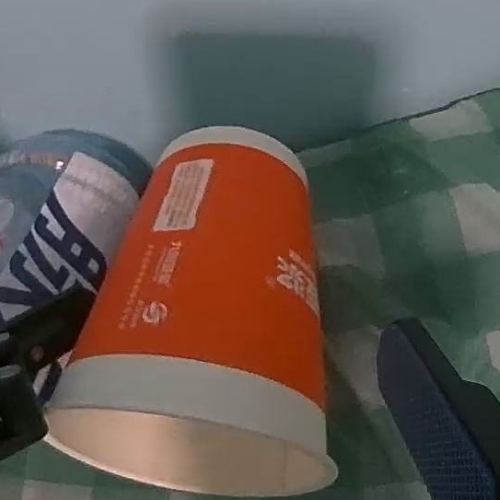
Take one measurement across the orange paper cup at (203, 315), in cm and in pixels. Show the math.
Physical span ~ 6.4 cm
Edges: (84, 327), (319, 305)
Span in pixels = sqrt((319 - 84)**2 + (327 - 305)**2) = 236 px
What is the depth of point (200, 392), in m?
0.118
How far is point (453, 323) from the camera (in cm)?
17.5
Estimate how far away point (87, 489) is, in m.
0.198
